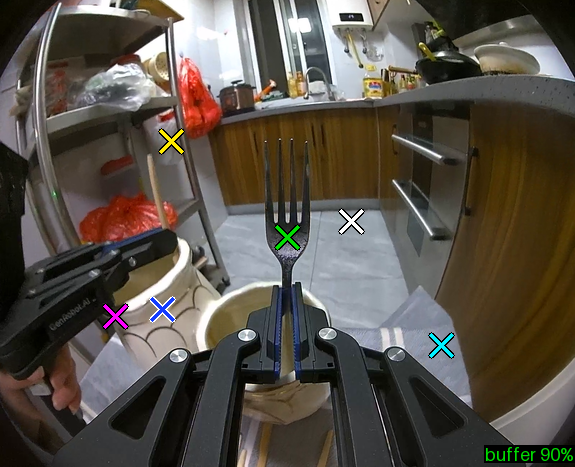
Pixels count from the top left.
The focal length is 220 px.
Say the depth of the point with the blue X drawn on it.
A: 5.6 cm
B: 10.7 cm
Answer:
B: 10.7 cm
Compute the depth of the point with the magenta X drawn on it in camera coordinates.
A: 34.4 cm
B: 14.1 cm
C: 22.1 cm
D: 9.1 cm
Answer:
D: 9.1 cm
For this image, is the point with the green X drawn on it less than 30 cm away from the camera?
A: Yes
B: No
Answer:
A: Yes
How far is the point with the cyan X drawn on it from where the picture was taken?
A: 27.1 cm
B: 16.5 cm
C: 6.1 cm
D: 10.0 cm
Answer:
B: 16.5 cm
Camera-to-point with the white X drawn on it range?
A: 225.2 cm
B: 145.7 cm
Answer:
B: 145.7 cm
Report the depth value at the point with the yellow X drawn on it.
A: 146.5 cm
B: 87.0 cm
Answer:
B: 87.0 cm
